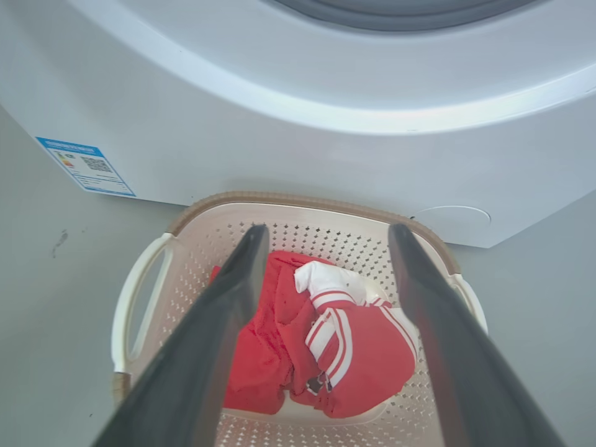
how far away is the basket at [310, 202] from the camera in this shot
I'd say 33.3 cm.
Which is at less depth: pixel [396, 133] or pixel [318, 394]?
Pixel [396, 133], it seems.
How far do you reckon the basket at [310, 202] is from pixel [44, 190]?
Roughly 41.0 cm.
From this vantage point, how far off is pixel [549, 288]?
It's about 46.5 cm away.
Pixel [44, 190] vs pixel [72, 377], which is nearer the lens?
Going with pixel [72, 377].
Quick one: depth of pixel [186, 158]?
Around 34.2 cm.
